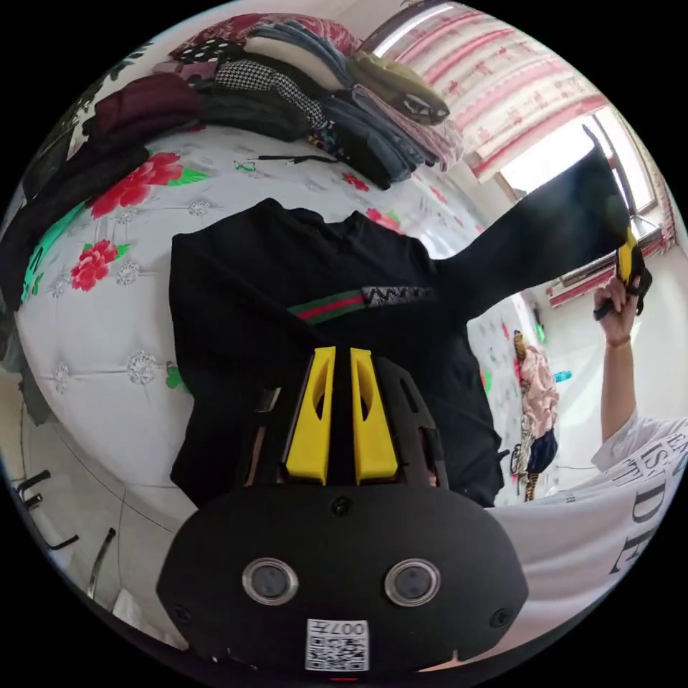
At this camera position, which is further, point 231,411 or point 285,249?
point 285,249

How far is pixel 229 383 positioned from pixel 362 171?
59.8 cm

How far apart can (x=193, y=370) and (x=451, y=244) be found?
77.9 centimetres

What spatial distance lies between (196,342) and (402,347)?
25.2 centimetres

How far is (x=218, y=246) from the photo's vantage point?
187mm

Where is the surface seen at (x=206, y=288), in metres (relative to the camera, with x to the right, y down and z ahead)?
(-0.137, -0.059, 0.162)

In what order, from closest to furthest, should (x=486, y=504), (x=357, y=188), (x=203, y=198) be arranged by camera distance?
(x=203, y=198), (x=486, y=504), (x=357, y=188)

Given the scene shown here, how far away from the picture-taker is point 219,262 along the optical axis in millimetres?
183

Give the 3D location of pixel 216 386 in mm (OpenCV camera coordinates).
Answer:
(-116, 32, 155)

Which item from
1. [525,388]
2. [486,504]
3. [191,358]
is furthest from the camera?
[525,388]

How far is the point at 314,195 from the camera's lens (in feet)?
1.015

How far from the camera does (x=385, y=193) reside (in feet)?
1.516

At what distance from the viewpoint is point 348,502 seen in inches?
1.89

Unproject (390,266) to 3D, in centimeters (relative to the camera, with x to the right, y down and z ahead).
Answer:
(7.7, -14.7, 33.3)

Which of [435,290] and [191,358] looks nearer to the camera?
[191,358]

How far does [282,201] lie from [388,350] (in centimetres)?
29.1

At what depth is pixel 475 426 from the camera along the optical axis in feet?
1.092

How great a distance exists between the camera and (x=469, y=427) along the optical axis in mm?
321

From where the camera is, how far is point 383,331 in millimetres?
275

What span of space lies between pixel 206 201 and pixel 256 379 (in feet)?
0.870

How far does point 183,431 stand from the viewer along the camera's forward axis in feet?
0.430

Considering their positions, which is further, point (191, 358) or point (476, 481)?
point (476, 481)

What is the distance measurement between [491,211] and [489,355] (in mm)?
1509
